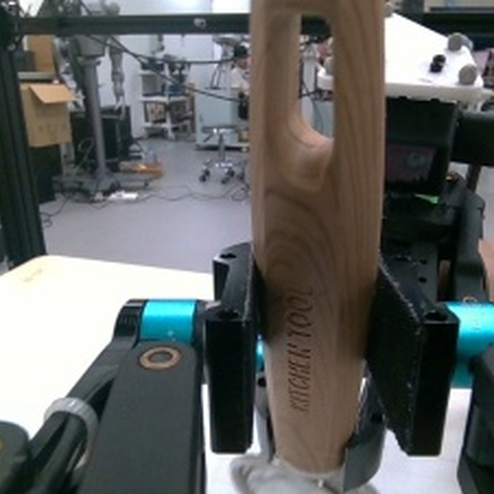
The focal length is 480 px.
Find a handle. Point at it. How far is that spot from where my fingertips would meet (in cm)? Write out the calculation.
Where the fingertips would meet: pixel (305, 293), depth ≈ 11.4 cm
Handle: pixel (318, 178), depth ≈ 8.5 cm
Ahead = object depth - fingertip depth = 8.5 - 11.4 = -2.9 cm
Right of the fingertips ≈ 0.0 cm
Down from the fingertips ≈ -2.2 cm
Straight-line distance = √(ahead² + right² + down²) = √((-2.9)² + 0.0² + (-2.2)²) = 3.6 cm
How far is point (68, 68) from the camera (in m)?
3.476
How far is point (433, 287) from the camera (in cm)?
16.9
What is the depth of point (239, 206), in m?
3.327
